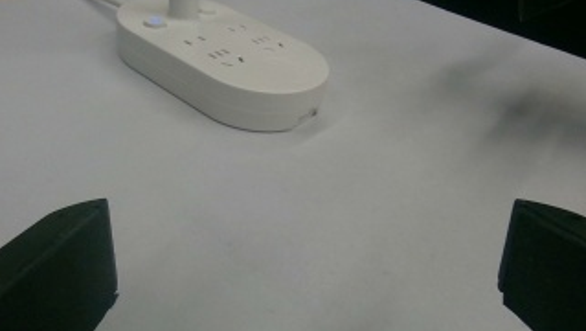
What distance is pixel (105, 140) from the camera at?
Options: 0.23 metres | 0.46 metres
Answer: 0.23 metres
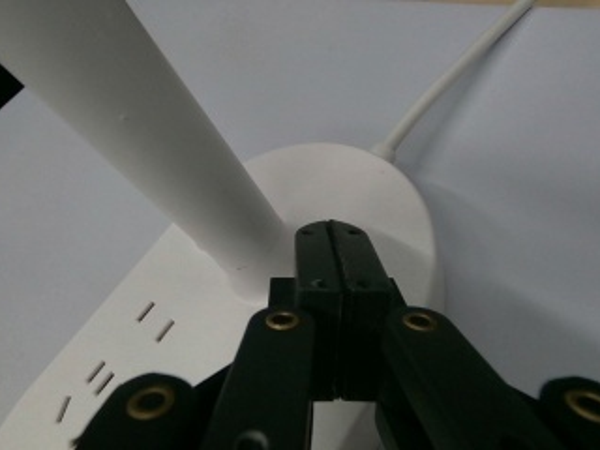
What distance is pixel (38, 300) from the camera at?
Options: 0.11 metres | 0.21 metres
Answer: 0.21 metres
